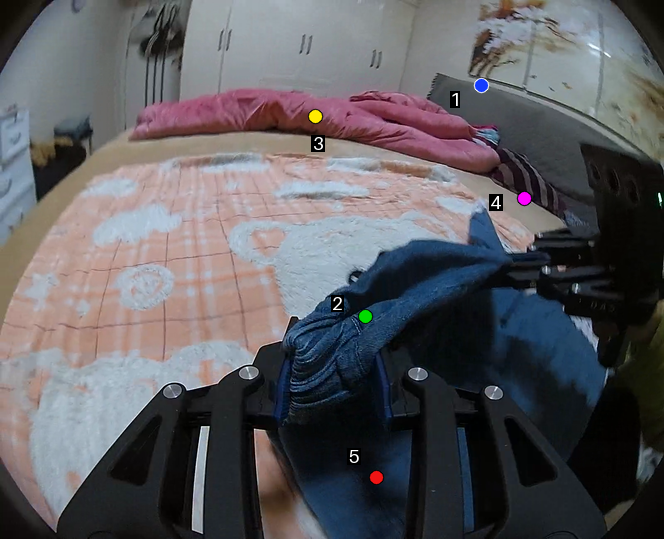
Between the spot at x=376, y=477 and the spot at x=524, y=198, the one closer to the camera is the spot at x=376, y=477.
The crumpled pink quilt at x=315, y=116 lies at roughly 84.1 cm from the camera.
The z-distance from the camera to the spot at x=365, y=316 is 10.6 cm.
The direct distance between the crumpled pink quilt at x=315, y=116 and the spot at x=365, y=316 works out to 93.7 cm.
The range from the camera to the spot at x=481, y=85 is 138.9 cm.
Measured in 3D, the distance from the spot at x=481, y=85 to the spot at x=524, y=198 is 124.5 cm.
